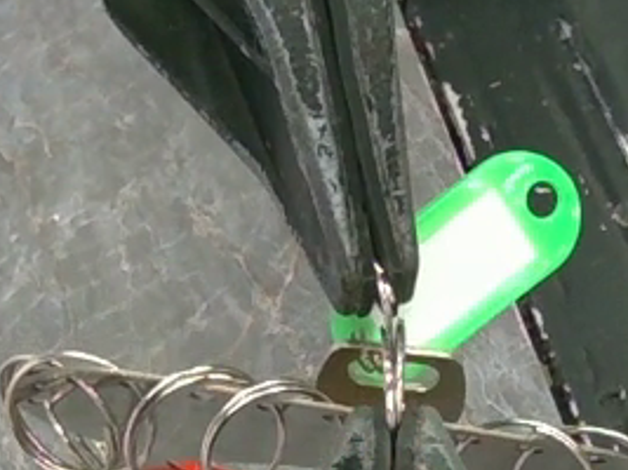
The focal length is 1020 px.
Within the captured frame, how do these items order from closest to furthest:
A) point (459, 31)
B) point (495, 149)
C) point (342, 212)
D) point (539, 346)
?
point (342, 212)
point (539, 346)
point (495, 149)
point (459, 31)

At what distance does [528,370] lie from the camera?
1.252ft

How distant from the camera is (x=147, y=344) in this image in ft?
1.491

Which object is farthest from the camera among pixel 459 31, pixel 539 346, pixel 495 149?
pixel 459 31

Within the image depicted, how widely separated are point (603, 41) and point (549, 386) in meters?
0.161

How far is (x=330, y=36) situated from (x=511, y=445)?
0.213ft

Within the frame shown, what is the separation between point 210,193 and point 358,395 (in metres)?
0.346

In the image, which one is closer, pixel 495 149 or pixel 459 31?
pixel 495 149

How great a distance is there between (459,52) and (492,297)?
0.321 metres

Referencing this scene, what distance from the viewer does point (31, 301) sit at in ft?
1.615

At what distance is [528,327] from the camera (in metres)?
0.393

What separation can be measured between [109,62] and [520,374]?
0.294 metres

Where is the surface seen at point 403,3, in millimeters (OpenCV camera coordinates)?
(45, -112, 502)

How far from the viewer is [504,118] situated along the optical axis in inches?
17.45

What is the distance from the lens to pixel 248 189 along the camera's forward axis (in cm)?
47.8

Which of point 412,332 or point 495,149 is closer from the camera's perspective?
point 412,332

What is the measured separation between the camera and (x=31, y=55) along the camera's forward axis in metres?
0.584

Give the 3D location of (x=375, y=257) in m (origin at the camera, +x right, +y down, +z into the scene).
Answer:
(0.009, 0.003, 0.149)

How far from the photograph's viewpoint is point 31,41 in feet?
1.938

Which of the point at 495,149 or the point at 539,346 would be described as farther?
the point at 495,149

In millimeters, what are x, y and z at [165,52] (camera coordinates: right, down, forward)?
(-25, -31, 179)

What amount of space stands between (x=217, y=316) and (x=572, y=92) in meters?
0.182

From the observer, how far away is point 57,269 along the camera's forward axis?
0.497 m
